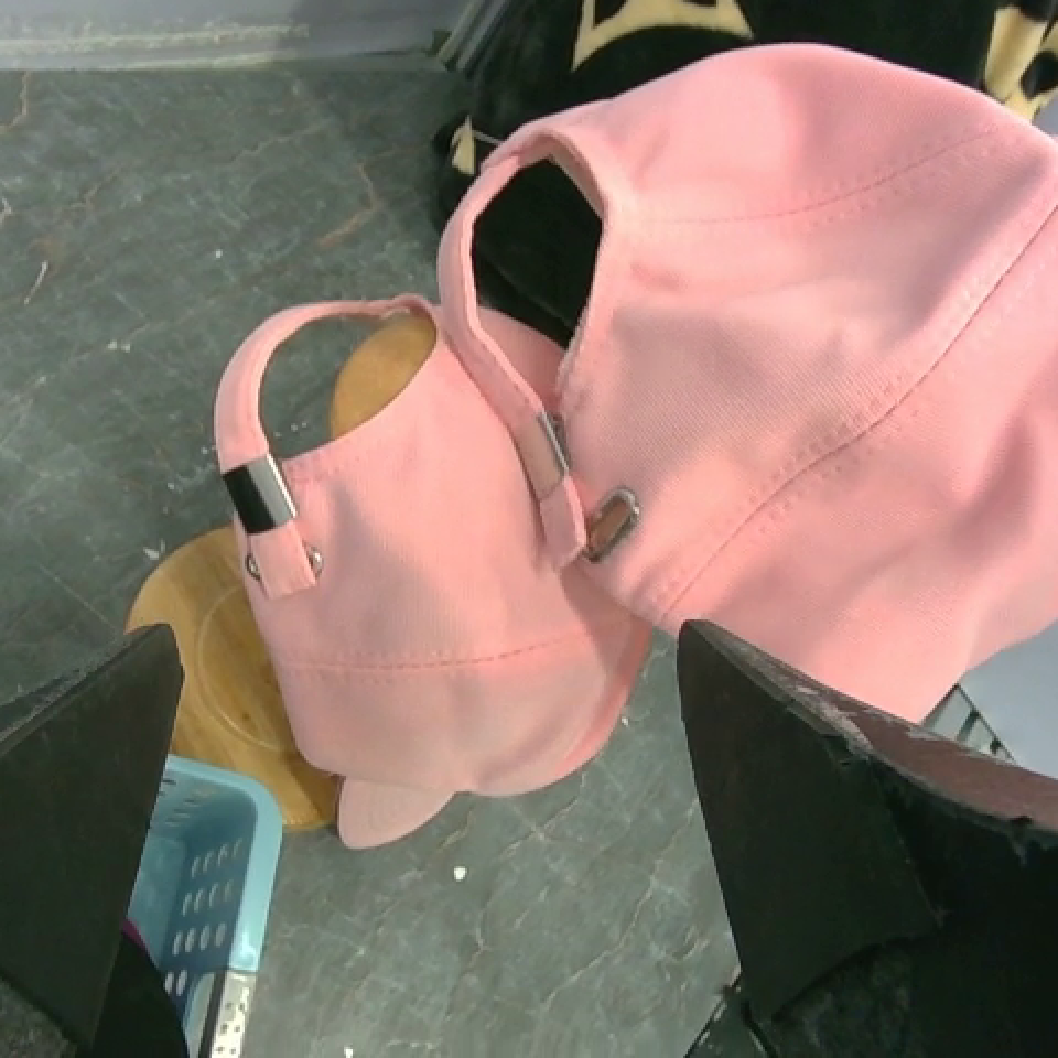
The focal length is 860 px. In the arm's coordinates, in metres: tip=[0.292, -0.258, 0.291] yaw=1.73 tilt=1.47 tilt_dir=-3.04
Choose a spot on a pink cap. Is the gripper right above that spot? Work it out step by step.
Pink cap: at (446, 666)
Where the gripper would land: (113, 901)
Gap right in the picture ≈ 0.051 m
Gap up in the picture ≈ 0.037 m
Picture right, in the arm's axes = (cos(yaw), sin(yaw)) = (cos(1.73), sin(1.73)) = (-0.159, 0.987)
Picture up, in the arm's axes = (-sin(yaw), cos(yaw)) = (-0.987, -0.159)
Move = gap right * picture right + gap up * picture up = 0.051 * (-0.159, 0.987) + 0.037 * (-0.987, -0.159) = (-0.045, 0.044) m
Goal = tip + move = (0.292, -0.258) + (-0.045, 0.044) = (0.247, -0.214) m
Length of the move = sqrt((-0.045)^2 + 0.044^2) = 0.063 m
Lined up (within 0.02 m)? 0.063 >= 0.02, so no
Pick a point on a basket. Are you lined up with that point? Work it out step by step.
Basket: at (206, 880)
Where the gripper would land: (113, 901)
Gap right in the picture ≈ 0.027 m
Gap up in the picture ≈ 0.004 m
Picture right, in the arm's axes = (cos(yaw), sin(yaw)) = (cos(1.73), sin(1.73)) = (-0.159, 0.987)
Picture up, in the arm's axes = (-sin(yaw), cos(yaw)) = (-0.987, -0.159)
Move = gap right * picture right + gap up * picture up = 0.027 * (-0.159, 0.987) + 0.004 * (-0.987, -0.159) = (-0.008, 0.026) m
Goal = tip + move = (0.292, -0.258) + (-0.008, 0.026) = (0.284, -0.232) m
Length of the move = sqrt((-0.008)^2 + 0.026^2) = 0.027 m
Lined up (within 0.02 m)? 0.027 >= 0.02, so no
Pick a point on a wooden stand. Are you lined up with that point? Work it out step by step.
Wooden stand: at (230, 726)
Where the gripper would land: (113, 901)
Gap right in the picture ≈ 0.033 m
Gap up in the picture ≈ 0.073 m
Picture right, in the arm's axes = (cos(yaw), sin(yaw)) = (cos(1.73), sin(1.73)) = (-0.159, 0.987)
Picture up, in the arm's axes = (-sin(yaw), cos(yaw)) = (-0.987, -0.159)
Move = gap right * picture right + gap up * picture up = 0.033 * (-0.159, 0.987) + 0.073 * (-0.987, -0.159) = (-0.077, 0.021) m
Goal = tip + move = (0.292, -0.258) + (-0.077, 0.021) = (0.215, -0.237) m
Length of the move = sqrt((-0.077)^2 + 0.021^2) = 0.080 m
Lined up (within 0.02 m)? 0.080 >= 0.02, so no
